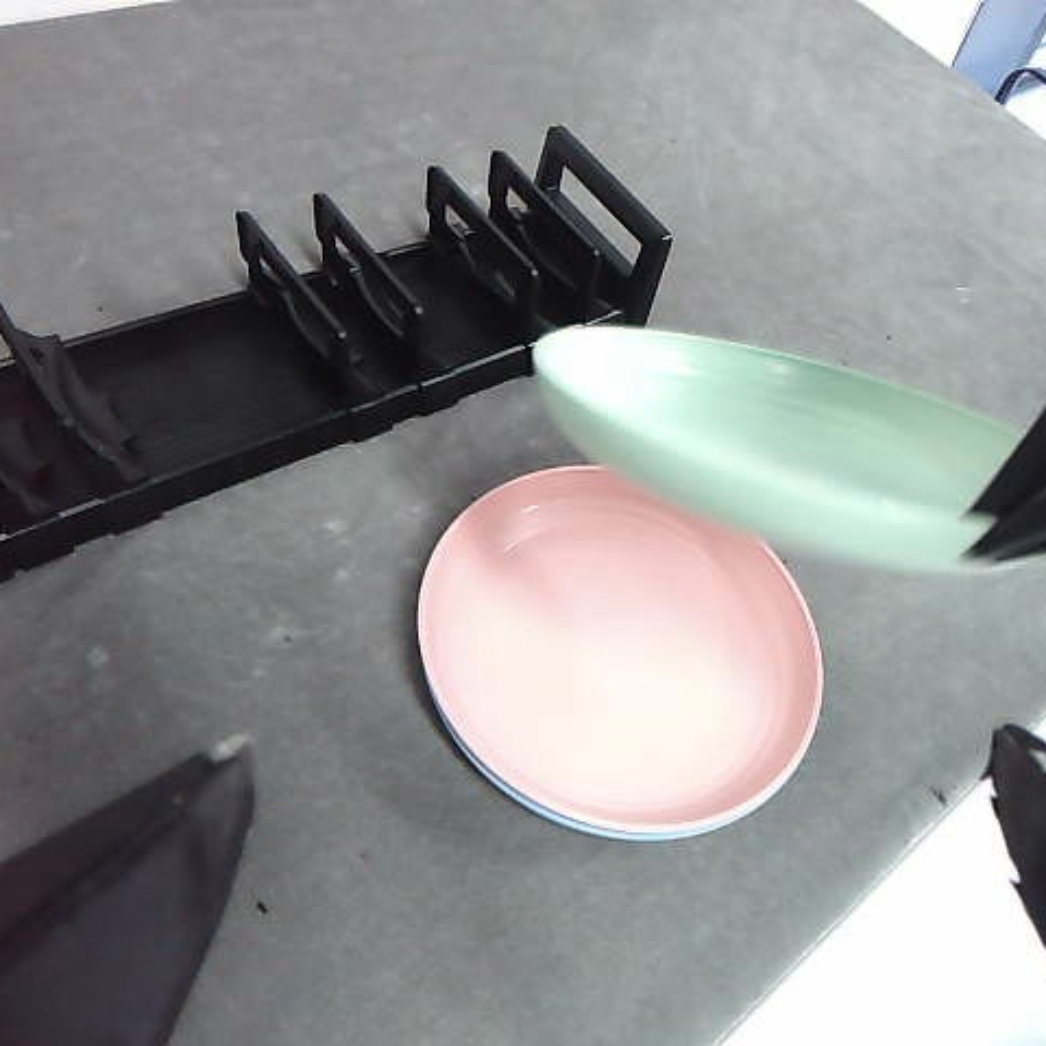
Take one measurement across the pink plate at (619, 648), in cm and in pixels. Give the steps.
Real size ~ 20.1 cm
Opposite edges: (425, 570), (805, 749)
Apparent size = sqrt((805 - 425)**2 + (749 - 570)**2) = 420 px
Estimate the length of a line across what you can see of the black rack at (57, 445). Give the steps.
Real size ~ 13.2 cm
Opposite edges: (239, 215), (330, 446)
Apparent size = sqrt((330 - 239)**2 + (446 - 215)**2) = 248 px
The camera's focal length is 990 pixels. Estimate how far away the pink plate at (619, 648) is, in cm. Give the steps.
Depth = focal length * real size / apparent size = 990 * 20.1 / 420 = 47.4 cm
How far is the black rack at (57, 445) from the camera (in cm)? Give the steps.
Depth = focal length * real size / apparent size = 990 * 13.2 / 248 = 52.7 cm
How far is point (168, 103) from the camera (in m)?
0.684
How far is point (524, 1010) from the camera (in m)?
0.400
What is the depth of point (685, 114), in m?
0.835
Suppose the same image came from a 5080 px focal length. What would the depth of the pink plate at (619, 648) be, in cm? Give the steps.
Depth = focal length * real size / apparent size = 5080 * 20.1 / 420 = 243.1 cm
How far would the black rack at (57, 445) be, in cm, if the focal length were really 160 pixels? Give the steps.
Depth = focal length * real size / apparent size = 160 * 13.2 / 248 = 8.5 cm
